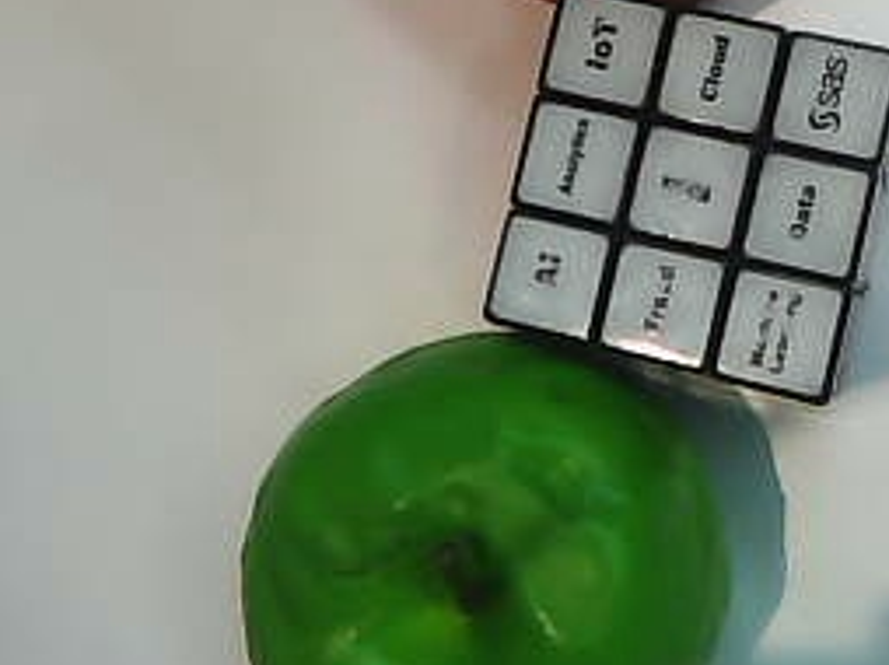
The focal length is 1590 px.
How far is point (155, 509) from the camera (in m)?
0.32
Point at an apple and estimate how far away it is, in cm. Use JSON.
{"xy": [484, 547], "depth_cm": 23.9}
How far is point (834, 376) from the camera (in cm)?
24.5
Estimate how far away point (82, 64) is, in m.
0.33
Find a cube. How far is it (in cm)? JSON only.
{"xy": [701, 152], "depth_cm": 25.0}
